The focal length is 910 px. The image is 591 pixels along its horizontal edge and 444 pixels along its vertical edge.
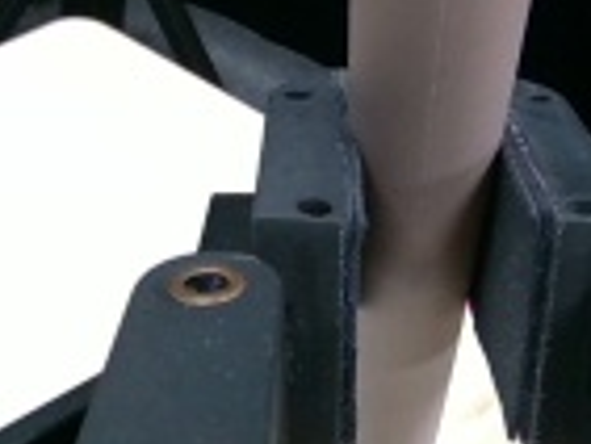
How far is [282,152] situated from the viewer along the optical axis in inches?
3.68

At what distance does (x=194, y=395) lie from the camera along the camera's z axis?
0.209ft

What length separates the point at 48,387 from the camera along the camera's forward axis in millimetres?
399

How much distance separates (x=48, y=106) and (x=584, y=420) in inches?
19.36

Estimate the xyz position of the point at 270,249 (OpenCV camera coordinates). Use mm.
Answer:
(-2, 2, 83)

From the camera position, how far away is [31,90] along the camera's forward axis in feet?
1.798

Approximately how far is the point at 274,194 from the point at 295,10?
1.486 m

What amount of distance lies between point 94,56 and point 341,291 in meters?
0.530

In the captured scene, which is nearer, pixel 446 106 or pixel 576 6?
pixel 446 106

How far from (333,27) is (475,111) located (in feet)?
4.749

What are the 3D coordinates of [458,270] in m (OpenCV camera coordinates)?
(0.018, 0.005, 0.101)

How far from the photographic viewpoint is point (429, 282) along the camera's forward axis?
3.99 inches

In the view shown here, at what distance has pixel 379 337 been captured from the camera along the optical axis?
0.108 metres

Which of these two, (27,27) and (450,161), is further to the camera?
(27,27)

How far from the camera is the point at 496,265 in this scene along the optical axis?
0.314 feet

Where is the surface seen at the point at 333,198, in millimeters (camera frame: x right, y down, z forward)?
(4, -2, 85)

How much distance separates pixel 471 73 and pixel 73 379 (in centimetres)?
35.0

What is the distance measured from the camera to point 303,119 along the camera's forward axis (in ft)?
0.331

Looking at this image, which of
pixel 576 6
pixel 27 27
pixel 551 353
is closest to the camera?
pixel 551 353

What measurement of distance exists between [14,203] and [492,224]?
413mm

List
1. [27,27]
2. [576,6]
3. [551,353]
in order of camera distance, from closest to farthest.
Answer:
[551,353] < [576,6] < [27,27]

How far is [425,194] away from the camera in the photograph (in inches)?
3.67
